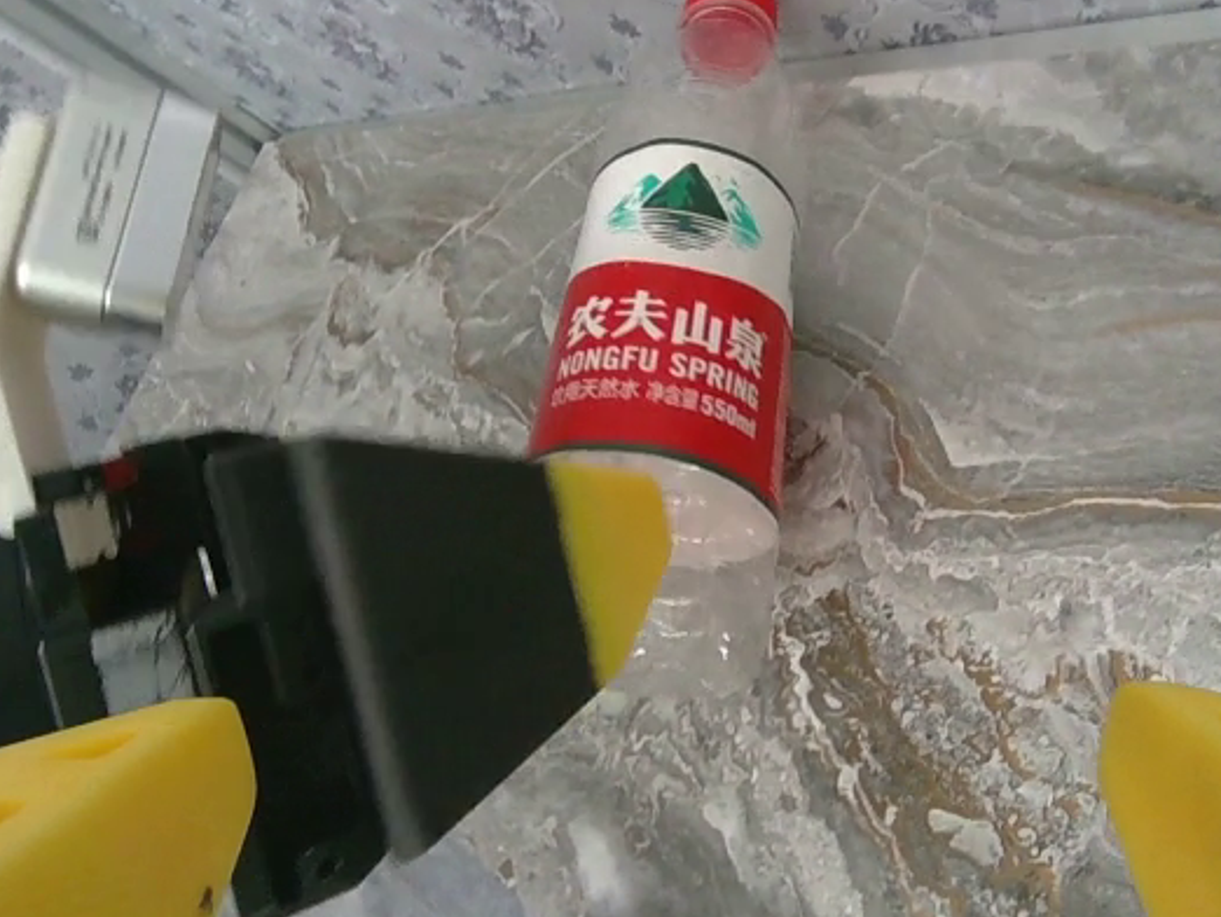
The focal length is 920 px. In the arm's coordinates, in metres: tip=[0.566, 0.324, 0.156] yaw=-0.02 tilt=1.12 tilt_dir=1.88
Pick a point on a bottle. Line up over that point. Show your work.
Bottle: at (670, 363)
Spot straight below the gripper: (1033, 848)
Error right in the image ~ -0.038 m
Error up in the image ~ 0.093 m
Image right, in the arm's axes = (cos(yaw), sin(yaw)) = (cos(-0.02), sin(-0.02)) = (1.000, -0.020)
Image up, in the arm's axes = (-sin(yaw), cos(yaw)) = (0.020, 1.000)
Move = error right * image right + error up * image up = -0.038 * (1.000, -0.020) + 0.093 * (0.020, 1.000) = (-0.036, 0.094) m
Target = tip + move = (0.566, 0.324) + (-0.036, 0.094) = (0.530, 0.418) m
Length of the move = sqrt((-0.036)**2 + 0.094**2) = 0.101 m
Lined up before the move (within 0.02 m)? 0.101 >= 0.02, so no
